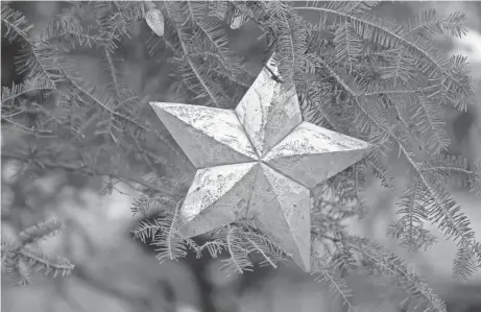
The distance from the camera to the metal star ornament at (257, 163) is 65.2 cm.
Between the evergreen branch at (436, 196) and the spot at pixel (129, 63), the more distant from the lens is the spot at pixel (129, 63).
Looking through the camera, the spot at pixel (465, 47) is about 85.3 cm away.
